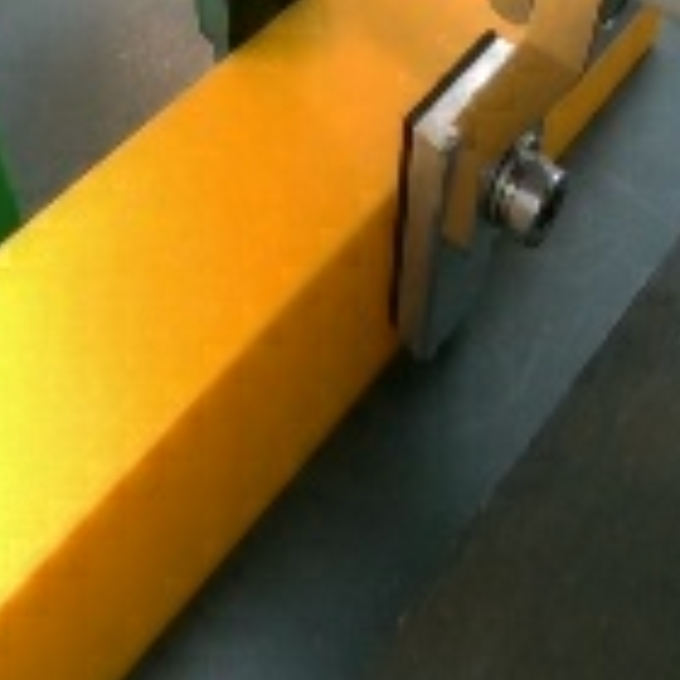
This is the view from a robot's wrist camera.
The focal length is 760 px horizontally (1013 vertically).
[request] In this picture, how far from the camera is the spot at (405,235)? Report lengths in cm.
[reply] It's about 11.4 cm away.
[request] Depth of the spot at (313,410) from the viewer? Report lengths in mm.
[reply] 123 mm or so.
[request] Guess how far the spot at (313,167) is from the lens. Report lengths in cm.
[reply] I'd say 11.4 cm.
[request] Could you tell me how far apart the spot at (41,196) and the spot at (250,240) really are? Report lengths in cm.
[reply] About 8.2 cm.
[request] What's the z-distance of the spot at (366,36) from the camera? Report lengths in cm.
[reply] Depth: 13.0 cm.
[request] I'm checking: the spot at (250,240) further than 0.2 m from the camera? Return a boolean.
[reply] false
